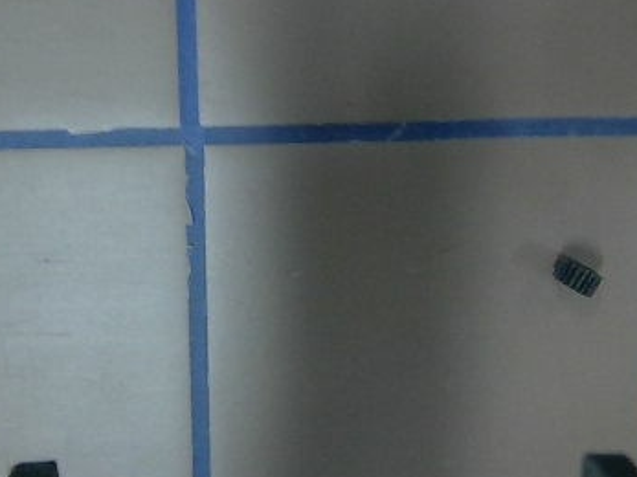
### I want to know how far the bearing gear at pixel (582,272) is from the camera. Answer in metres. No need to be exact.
~0.42 metres.

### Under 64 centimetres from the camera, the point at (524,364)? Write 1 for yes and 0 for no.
1

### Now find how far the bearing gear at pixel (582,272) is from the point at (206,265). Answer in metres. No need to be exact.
~0.18 metres.

